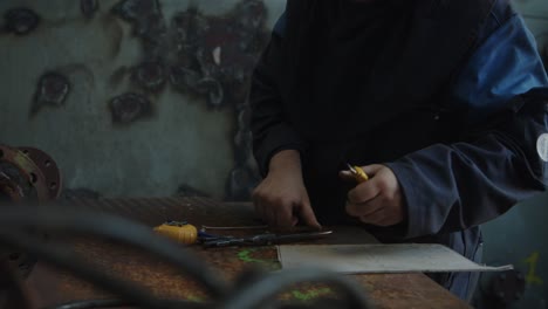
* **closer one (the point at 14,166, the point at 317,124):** the point at 14,166
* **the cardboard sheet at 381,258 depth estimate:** 195 cm
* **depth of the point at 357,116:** 234 cm
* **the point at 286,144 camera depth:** 248 cm
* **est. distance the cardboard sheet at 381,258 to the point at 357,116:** 50 cm
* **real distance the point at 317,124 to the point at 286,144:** 10 cm
